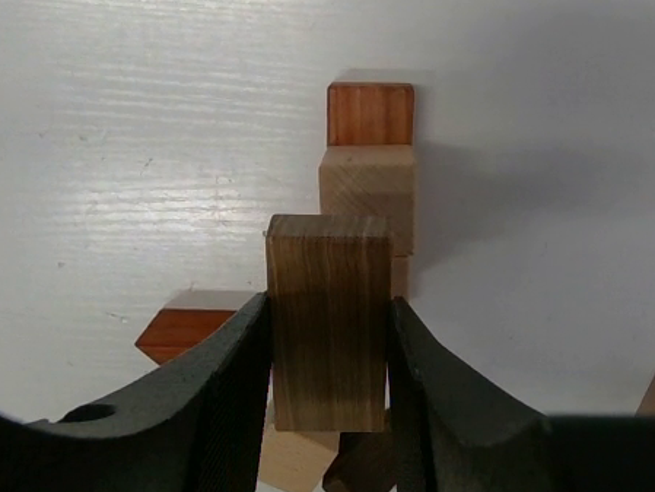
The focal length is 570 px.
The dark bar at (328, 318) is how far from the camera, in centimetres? approx. 14.0 cm
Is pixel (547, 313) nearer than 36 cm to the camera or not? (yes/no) yes
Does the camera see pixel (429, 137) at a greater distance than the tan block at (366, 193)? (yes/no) yes
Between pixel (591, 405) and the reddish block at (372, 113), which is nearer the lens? the reddish block at (372, 113)
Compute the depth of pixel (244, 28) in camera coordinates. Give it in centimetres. approx. 20.1 cm
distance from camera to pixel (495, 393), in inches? approx. 3.3 in
